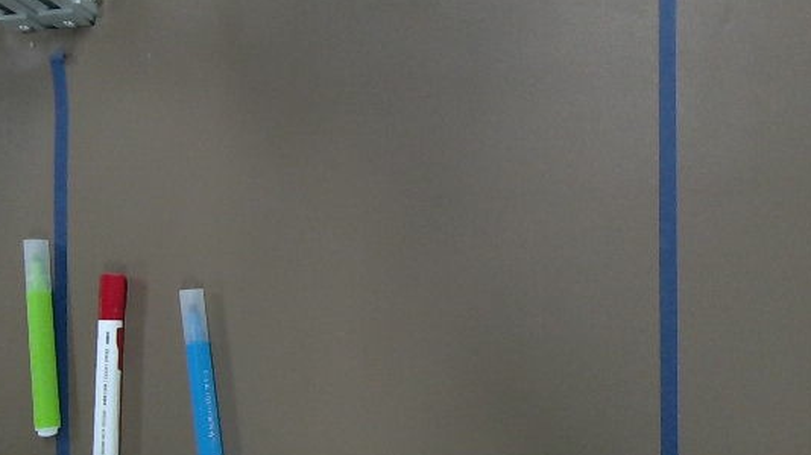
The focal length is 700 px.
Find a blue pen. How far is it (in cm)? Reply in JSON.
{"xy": [192, 299], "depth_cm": 45.6}
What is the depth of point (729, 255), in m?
0.41
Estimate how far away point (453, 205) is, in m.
0.44
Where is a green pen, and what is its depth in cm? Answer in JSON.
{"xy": [46, 417], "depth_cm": 46.8}
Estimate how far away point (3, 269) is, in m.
0.49
